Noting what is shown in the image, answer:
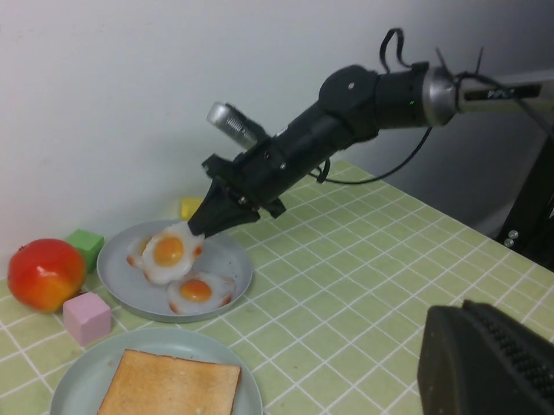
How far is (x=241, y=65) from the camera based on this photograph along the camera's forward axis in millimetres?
705

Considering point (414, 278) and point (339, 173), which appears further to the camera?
point (339, 173)

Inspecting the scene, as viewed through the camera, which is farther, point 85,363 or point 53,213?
point 53,213

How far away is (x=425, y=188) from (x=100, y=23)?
1062 mm

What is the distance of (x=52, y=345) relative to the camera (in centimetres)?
51.9

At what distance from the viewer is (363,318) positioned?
2.140 ft

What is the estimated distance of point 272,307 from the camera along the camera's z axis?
2.095ft

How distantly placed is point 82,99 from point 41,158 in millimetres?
76

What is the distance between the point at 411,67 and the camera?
19.52 inches

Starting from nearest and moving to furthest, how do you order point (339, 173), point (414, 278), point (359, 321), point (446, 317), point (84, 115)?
point (446, 317), point (84, 115), point (359, 321), point (414, 278), point (339, 173)

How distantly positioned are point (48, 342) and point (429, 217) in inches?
25.58

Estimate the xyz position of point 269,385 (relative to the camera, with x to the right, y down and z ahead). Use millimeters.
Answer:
(-8, 183, 531)

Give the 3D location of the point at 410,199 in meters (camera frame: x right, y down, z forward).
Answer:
(0.245, -0.015, 0.971)

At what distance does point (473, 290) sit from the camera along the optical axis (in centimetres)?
75.1

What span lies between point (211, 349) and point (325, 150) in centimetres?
24.0

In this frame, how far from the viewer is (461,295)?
28.93 inches

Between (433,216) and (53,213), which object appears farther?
(433,216)

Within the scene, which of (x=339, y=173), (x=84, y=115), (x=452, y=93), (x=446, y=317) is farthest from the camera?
(x=339, y=173)

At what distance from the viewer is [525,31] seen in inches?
55.36

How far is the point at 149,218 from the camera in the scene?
2.328 feet

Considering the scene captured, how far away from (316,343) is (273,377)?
0.078m

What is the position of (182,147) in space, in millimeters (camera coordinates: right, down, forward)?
(-126, -81, 692)

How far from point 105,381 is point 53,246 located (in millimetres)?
148
